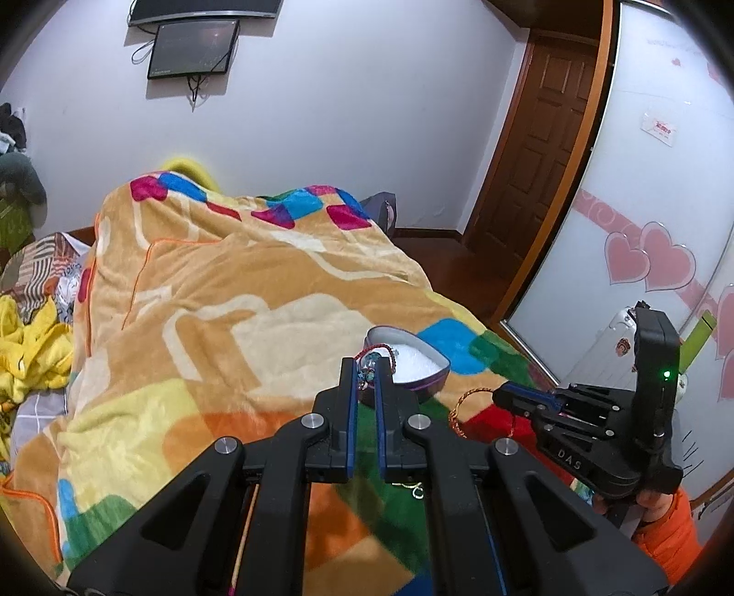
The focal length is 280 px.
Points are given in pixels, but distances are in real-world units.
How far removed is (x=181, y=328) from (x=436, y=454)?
0.31 metres

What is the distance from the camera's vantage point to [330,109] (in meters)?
1.26

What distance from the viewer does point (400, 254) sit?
738 millimetres

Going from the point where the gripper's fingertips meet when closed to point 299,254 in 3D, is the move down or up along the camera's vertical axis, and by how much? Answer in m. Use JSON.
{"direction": "up", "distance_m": 0.101}

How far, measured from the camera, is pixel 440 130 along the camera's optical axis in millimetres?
1637

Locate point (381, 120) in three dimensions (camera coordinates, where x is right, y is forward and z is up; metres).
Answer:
(0.083, 1.431, 1.026)

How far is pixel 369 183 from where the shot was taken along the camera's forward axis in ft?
5.54

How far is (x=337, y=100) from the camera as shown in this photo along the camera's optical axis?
1.25 meters

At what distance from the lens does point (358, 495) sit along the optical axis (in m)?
0.18

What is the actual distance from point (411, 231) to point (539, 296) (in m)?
1.19

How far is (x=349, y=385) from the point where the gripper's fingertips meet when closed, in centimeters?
2.9

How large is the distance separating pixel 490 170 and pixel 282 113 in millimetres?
1591

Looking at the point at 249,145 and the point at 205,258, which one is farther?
the point at 249,145

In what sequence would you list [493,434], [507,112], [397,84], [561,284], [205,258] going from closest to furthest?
[493,434], [205,258], [561,284], [397,84], [507,112]

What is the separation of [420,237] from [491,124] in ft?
3.70

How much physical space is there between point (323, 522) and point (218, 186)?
1.52m

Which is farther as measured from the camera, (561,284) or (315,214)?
(561,284)

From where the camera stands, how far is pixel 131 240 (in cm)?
42.2

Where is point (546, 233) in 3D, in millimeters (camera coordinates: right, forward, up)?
(783, 1037, 271)

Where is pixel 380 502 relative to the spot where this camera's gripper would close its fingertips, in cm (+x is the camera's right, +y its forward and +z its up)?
(1.1, 5.3, -13.3)

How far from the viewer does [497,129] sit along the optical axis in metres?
1.75

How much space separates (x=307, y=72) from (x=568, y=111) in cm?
164.7

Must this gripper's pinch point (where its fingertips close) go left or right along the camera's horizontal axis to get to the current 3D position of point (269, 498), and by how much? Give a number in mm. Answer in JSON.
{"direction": "left", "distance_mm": 22}

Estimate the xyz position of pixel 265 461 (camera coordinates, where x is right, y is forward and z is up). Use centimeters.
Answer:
(-2.8, 6.4, -4.6)

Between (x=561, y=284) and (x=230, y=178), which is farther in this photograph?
(x=230, y=178)

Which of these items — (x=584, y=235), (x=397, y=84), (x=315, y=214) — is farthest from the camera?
(x=397, y=84)

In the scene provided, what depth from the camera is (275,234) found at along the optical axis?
2.194 feet
